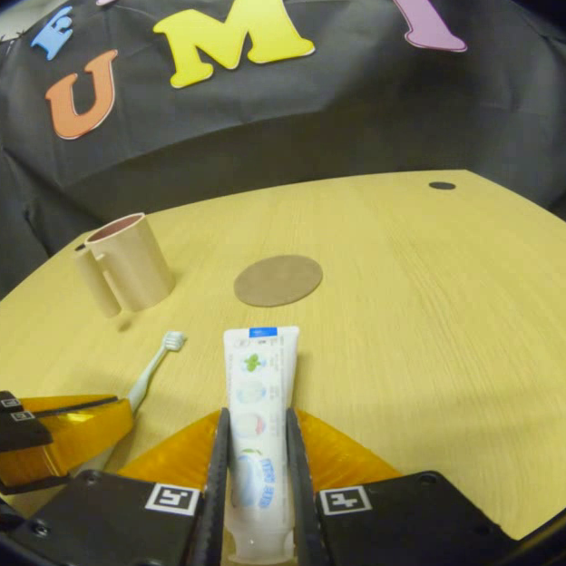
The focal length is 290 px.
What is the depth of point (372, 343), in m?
0.194
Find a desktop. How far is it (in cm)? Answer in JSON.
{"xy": [453, 335], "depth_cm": 17.5}
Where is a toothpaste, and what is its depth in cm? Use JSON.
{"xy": [258, 390], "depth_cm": 13.5}
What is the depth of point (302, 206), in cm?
48.2
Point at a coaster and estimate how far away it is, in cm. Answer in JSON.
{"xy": [278, 280], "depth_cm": 29.6}
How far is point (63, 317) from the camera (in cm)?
34.3
